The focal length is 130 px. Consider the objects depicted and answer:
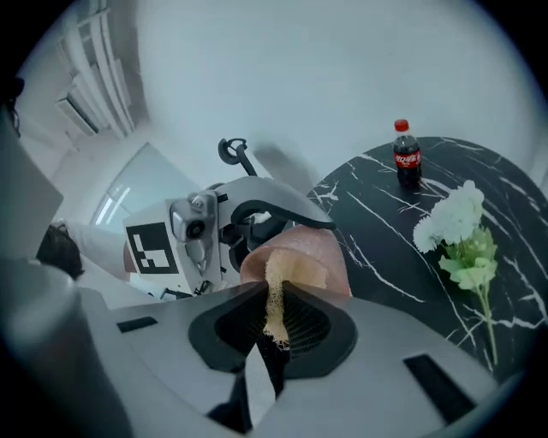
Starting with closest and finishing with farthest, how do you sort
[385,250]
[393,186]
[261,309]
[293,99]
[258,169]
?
1. [261,309]
2. [385,250]
3. [393,186]
4. [293,99]
5. [258,169]

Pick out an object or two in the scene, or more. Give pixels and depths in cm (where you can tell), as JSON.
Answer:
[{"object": "thin yellowish sponge", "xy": [275, 302], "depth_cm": 9.6}, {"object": "cup", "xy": [302, 254]}]

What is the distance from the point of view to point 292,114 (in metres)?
0.630

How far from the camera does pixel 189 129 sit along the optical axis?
1.068 metres

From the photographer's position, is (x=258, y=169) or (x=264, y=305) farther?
(x=258, y=169)

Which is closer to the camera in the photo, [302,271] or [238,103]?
[302,271]

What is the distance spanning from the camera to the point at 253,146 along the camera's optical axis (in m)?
1.002

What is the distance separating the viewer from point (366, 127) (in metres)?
0.475

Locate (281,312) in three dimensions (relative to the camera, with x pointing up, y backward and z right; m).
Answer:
(-0.080, -0.095, 0.005)

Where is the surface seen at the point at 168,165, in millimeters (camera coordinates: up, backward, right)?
(950, -1824, -1912)

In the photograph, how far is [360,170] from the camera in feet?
1.252

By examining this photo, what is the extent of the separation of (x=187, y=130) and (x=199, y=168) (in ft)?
2.055

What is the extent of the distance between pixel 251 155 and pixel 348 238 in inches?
43.22

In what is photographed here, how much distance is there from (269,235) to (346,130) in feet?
2.437

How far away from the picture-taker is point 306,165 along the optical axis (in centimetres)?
92.1

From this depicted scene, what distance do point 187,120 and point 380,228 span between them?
1.674m

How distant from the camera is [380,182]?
300mm

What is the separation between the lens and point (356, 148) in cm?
60.2
